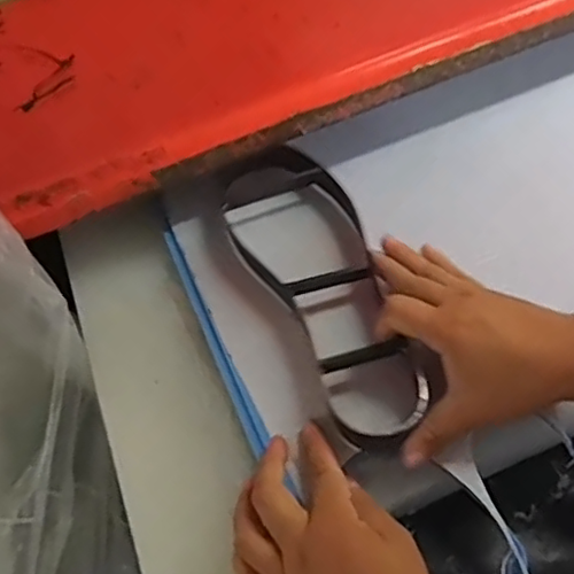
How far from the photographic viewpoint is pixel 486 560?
430 millimetres

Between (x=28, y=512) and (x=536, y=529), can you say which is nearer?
(x=536, y=529)

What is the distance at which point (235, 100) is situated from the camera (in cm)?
52.9

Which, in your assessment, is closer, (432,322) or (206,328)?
(432,322)

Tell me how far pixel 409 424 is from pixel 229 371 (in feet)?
0.46

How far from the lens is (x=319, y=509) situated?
40.1 cm

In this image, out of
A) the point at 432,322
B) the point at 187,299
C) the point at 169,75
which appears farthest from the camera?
the point at 187,299

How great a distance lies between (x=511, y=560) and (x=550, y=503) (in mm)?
75

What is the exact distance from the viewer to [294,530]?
15.65 inches

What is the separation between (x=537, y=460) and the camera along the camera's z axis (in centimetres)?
47.1

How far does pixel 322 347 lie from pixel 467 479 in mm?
126

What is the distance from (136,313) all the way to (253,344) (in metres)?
0.11

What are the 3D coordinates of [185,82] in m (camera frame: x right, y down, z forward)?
(-0.073, -0.149, 0.501)

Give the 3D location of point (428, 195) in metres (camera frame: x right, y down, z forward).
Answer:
(0.135, -0.087, 0.645)

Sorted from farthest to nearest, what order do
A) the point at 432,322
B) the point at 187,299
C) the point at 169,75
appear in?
the point at 187,299 → the point at 169,75 → the point at 432,322

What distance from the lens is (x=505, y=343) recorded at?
0.41 metres

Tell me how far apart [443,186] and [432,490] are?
305mm

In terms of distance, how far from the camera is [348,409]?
17.17 inches

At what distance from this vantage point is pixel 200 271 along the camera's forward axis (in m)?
0.54

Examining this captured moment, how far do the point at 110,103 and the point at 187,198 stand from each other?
9.2 cm

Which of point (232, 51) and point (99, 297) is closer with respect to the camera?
point (232, 51)

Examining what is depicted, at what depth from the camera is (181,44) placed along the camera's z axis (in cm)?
47.6

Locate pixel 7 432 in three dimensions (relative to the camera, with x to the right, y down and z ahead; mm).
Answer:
(-203, 106, 516)
